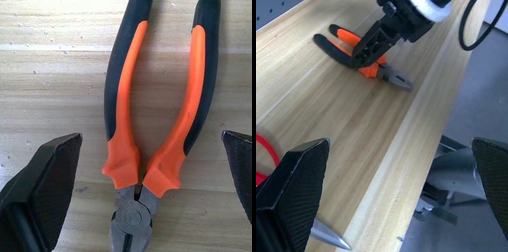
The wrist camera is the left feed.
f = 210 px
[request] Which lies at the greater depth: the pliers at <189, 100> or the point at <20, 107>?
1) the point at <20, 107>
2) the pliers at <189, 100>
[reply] 1
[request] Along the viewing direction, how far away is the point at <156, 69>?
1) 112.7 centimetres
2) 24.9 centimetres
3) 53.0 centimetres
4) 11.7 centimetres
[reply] 4
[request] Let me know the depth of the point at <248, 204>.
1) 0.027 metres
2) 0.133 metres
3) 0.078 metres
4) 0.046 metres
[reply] 3
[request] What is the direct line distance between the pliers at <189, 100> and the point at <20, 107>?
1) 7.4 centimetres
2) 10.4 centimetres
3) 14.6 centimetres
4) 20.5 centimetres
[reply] 2
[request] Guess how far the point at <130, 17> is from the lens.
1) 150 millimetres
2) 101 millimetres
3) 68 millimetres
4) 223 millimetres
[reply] 2
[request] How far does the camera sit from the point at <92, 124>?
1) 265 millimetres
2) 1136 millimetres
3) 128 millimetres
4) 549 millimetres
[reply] 3
